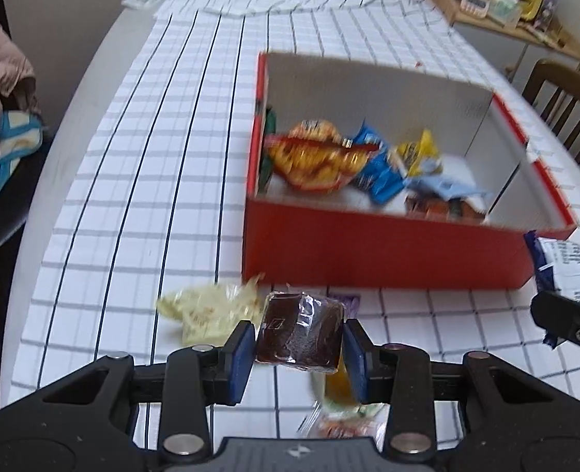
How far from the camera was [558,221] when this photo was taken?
29.0 centimetres

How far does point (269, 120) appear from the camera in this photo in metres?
0.376

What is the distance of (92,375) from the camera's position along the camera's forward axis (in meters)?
0.084

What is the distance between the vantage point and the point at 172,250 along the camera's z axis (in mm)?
337

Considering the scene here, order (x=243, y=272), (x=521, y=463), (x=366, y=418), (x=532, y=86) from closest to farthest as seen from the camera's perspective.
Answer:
(x=521, y=463) < (x=366, y=418) < (x=243, y=272) < (x=532, y=86)

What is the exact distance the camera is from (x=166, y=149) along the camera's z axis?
418 millimetres

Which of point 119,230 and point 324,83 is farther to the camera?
point 324,83

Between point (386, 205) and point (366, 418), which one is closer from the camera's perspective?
point (366, 418)

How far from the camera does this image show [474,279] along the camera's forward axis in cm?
32.6

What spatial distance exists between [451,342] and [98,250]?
0.329 meters

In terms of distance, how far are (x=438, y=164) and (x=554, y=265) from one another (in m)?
0.278

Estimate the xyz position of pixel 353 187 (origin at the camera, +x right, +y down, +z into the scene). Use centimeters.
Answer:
(6.7, -5.2, 40.8)

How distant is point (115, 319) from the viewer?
0.951ft

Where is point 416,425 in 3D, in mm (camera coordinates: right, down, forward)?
(24, 36, 65)

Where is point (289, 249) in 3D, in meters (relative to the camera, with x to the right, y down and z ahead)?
(-0.001, 0.010, 0.282)

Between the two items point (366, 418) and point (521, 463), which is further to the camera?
point (366, 418)

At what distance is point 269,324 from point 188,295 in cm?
14.5

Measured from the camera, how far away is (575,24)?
928 mm

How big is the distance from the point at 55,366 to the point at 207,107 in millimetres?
357

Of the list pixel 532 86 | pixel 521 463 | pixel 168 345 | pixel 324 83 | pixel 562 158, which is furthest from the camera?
pixel 532 86

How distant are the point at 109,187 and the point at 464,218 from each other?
35.4 cm

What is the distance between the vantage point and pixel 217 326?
26.3 cm

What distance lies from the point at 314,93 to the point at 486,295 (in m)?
0.279
